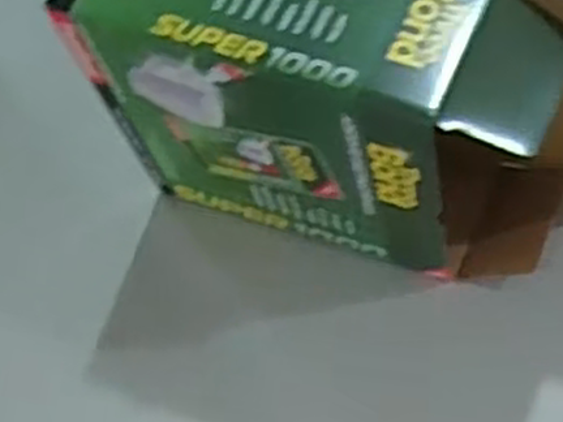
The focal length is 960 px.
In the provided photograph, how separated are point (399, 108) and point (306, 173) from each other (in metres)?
0.10

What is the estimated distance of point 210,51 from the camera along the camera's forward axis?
45.9cm

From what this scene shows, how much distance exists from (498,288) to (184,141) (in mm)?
196

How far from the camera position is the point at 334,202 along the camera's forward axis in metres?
0.54

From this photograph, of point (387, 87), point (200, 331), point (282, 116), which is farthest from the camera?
point (200, 331)

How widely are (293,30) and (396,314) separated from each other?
0.636 ft

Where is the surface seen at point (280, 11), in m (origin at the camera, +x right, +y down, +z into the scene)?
(0.001, -0.091, 0.460)

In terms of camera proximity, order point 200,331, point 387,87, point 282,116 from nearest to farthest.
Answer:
point 387,87 → point 282,116 → point 200,331

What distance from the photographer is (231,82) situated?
46.9cm

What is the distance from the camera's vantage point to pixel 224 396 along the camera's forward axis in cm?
58.3

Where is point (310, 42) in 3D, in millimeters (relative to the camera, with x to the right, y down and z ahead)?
(14, -76, 449)

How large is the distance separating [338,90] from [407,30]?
0.04 meters

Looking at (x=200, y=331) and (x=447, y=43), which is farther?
(x=200, y=331)

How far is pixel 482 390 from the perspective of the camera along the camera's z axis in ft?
1.78

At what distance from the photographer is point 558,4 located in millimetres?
453

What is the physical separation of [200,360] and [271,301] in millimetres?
55

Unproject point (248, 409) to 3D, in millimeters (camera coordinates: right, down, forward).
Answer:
(-19, 119, 579)

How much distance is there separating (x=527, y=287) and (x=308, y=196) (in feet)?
0.46

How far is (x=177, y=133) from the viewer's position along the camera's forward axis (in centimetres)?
54.4

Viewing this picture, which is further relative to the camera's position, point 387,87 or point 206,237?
point 206,237

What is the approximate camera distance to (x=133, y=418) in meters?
0.58

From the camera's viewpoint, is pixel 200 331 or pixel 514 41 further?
pixel 200 331

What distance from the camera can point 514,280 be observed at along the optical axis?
554 millimetres
